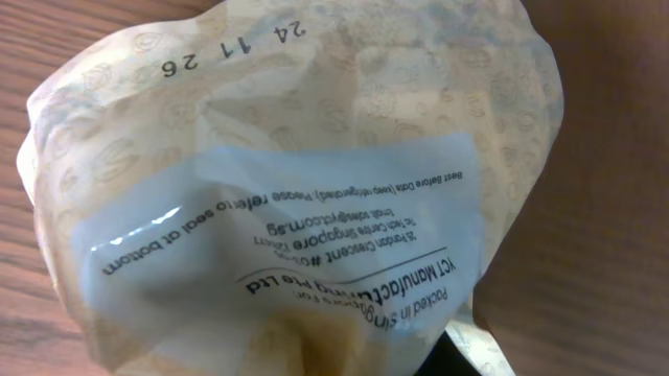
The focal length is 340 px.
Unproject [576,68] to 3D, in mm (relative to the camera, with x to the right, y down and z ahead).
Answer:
(76, -38, 107)

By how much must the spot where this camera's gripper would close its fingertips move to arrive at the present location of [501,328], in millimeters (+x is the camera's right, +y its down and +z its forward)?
(58, 14, 21)

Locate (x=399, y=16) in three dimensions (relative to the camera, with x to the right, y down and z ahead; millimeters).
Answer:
(19, -51, 99)

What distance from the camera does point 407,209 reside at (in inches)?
3.48

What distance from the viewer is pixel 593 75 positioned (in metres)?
0.107

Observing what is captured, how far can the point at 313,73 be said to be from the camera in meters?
0.087

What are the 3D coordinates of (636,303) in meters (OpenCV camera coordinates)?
(0.104, 0.040, 0.116)

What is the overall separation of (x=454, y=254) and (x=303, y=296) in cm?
4.3

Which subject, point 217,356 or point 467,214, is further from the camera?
point 467,214

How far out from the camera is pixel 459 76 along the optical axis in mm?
101

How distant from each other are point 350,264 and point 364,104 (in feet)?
0.136

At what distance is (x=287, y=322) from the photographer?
0.248 ft

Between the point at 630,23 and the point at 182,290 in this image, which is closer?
the point at 182,290

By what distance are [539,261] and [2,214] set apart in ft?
0.586

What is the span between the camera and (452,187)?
94mm

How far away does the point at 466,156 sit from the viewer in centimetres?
9.6

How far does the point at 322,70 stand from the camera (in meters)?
0.088

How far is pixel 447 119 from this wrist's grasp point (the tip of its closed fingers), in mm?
62

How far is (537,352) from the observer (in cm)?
11.7

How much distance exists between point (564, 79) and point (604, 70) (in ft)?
0.042

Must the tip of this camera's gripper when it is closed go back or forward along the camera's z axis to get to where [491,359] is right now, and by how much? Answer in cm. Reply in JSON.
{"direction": "forward", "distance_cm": 2.0}

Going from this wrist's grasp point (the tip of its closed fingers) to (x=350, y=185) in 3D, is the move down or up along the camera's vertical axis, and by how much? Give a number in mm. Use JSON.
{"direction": "up", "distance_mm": 35}

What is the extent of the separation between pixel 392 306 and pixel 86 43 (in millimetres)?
119

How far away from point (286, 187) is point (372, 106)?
0.032 metres
